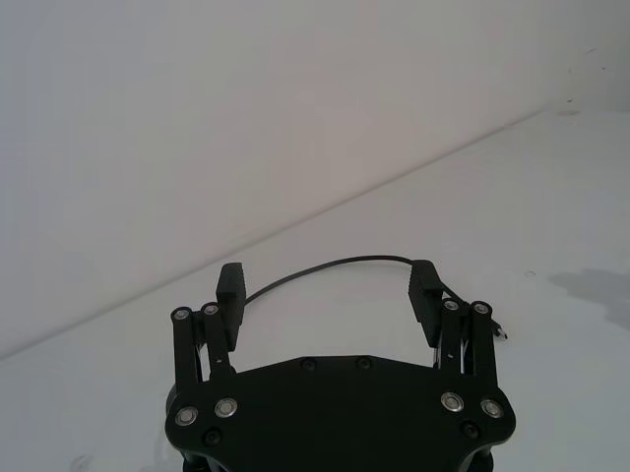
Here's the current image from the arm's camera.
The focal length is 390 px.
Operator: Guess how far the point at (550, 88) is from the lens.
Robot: 0.713 metres
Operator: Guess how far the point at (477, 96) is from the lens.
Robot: 0.623 metres
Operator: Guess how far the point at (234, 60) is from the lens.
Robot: 0.403 metres
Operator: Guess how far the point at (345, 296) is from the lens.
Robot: 0.381 metres
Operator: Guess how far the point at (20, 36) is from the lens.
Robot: 0.308 metres
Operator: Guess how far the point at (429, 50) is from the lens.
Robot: 0.540 metres
